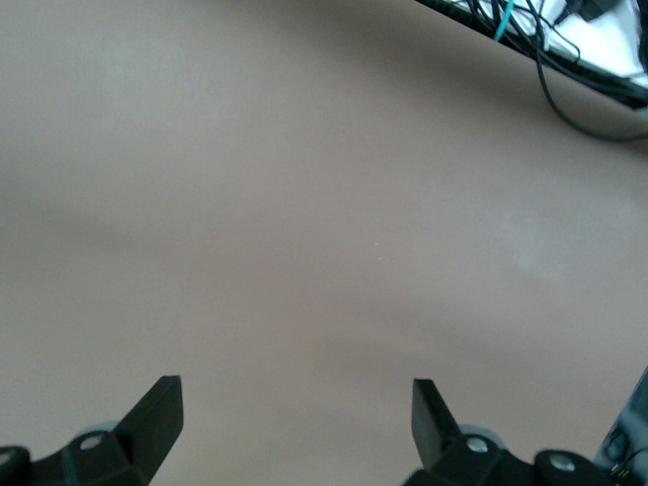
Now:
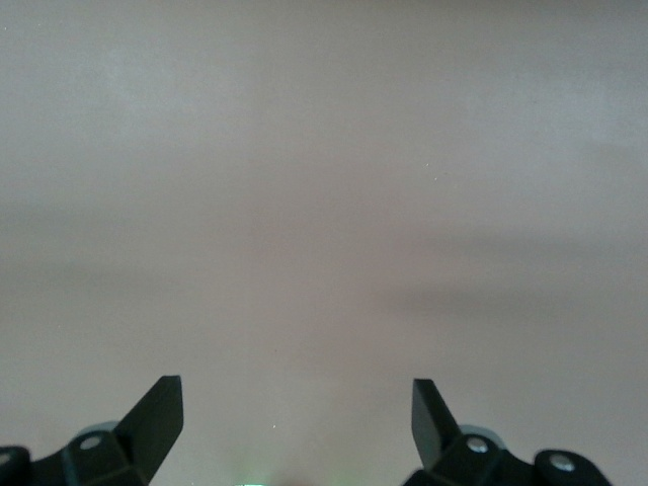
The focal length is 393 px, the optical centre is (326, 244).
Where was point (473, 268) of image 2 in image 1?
[390, 348]
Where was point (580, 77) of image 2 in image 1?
[520, 211]
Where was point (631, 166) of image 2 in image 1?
[542, 297]
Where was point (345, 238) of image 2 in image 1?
[283, 287]
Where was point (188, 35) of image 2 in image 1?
[197, 63]
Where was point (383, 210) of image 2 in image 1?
[325, 272]
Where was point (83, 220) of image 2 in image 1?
[32, 193]
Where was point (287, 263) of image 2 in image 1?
[221, 295]
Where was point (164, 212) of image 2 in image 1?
[118, 211]
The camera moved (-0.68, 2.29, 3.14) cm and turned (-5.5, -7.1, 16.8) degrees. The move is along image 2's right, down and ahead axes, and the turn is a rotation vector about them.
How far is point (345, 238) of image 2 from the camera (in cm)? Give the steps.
Match in image 1: (283, 287)
Lens distortion: small
Without the rotation = (283, 287) rotated by (5.5, 7.1, -16.8) degrees = (340, 253)
Disparity in y = 253 - 238 = 15 px
Pixels from centre = 253 - 244 = 9 px
Depth = (focal length × move down - pixels from centre × move ahead) / disparity = (393 × 2.29 - 9 × 3.14) / 15 = (899.97 - 28.26) / 15 = 871.71 / 15 = 58.1 cm
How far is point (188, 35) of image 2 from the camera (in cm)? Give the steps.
Match in image 1: (197, 63)
Lens distortion: small
Without the rotation = (197, 63) rotated by (5.5, 7.1, -16.8) degrees = (192, 63)
Disparity in y = 63 - 35 = 28 px
Pixels from centre = 63 - 244 = -181 px
Depth = (focal length × move down - pixels from centre × move ahead) / disparity = (393 × 2.29 - (-181) × 3.14) / 28 = (899.97 - (-568.34)) / 28 = 1468.31 / 28 = 52.4 cm
